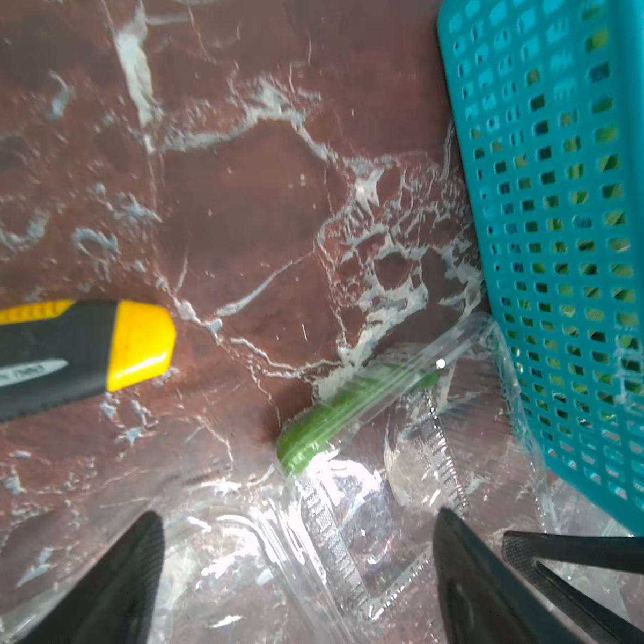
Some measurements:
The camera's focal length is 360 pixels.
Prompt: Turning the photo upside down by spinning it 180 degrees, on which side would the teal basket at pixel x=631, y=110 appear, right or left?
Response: Left

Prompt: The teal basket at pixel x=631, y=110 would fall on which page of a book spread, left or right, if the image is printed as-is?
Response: Right

